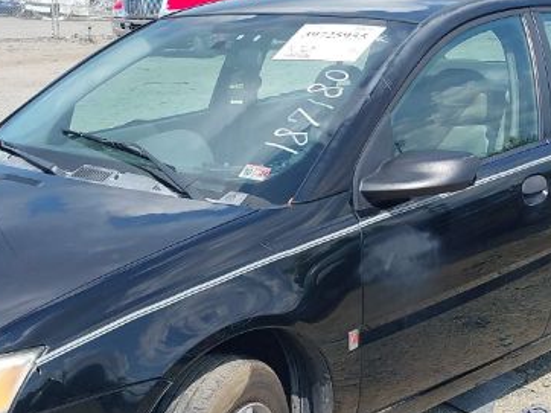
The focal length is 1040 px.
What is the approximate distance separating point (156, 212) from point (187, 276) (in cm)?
38

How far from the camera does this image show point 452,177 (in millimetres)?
3352

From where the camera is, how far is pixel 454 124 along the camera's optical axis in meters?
3.88

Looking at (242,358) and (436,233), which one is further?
(436,233)

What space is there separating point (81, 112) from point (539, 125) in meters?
1.82

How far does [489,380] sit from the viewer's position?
435 cm

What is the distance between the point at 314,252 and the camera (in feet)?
10.4

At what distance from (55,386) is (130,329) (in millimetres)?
263

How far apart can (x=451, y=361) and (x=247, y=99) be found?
1.21 meters

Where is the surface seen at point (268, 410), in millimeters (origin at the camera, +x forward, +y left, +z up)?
(3117, 20, -620)

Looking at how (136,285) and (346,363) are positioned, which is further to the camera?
(346,363)

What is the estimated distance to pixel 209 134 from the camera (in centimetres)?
371

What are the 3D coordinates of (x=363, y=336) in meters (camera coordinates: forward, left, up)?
(3.34, -0.28, -0.42)

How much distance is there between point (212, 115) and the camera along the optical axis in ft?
12.7

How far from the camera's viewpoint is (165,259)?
2888 millimetres

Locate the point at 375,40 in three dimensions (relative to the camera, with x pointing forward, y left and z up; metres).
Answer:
(3.80, -0.35, 0.59)

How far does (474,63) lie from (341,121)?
82 cm

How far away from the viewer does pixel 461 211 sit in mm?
3707

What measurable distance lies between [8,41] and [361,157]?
2524 cm

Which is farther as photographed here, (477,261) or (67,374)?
(477,261)

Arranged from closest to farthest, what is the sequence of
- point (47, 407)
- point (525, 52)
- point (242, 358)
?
point (47, 407) < point (242, 358) < point (525, 52)

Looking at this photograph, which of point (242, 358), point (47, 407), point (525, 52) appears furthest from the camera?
point (525, 52)

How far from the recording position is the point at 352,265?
3286 mm
